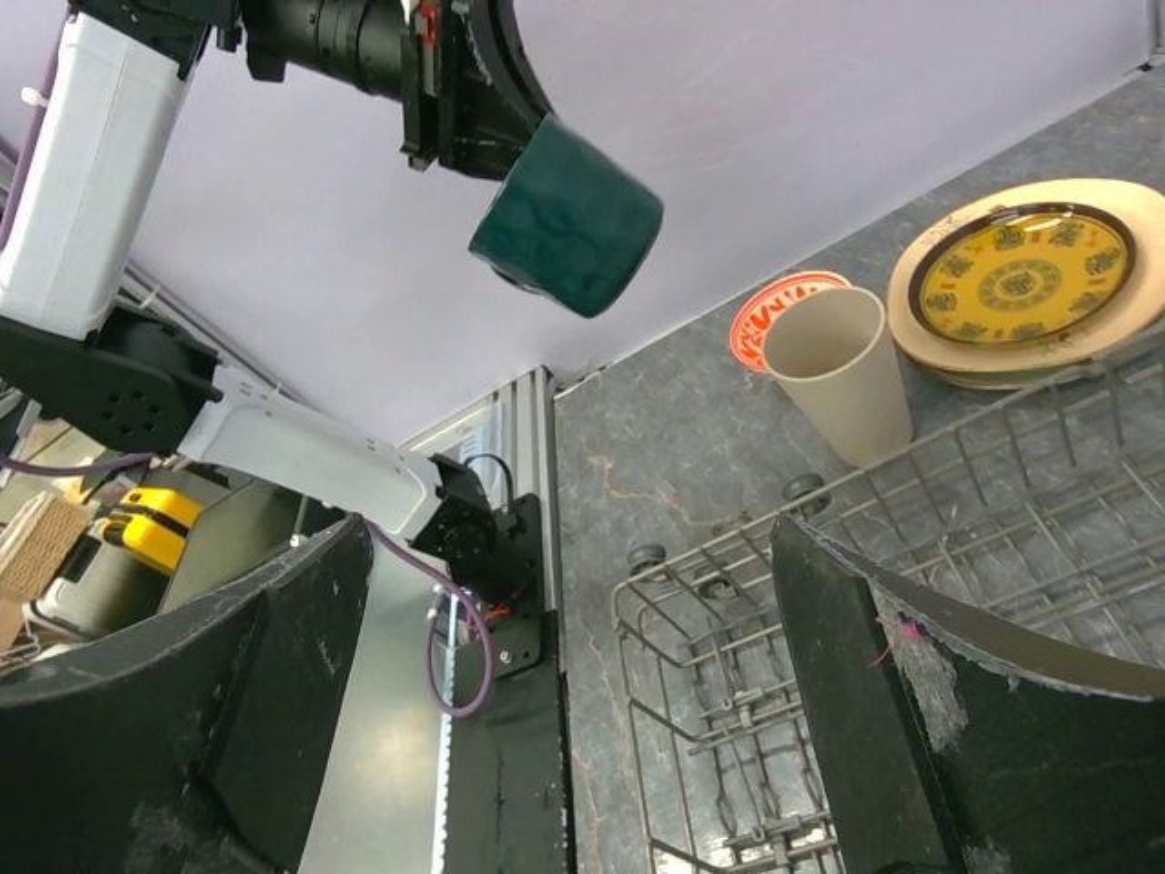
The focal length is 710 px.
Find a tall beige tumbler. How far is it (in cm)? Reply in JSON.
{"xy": [840, 317], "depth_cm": 52.3}
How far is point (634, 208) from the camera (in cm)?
38.7
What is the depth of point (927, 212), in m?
0.691
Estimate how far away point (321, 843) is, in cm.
64.6
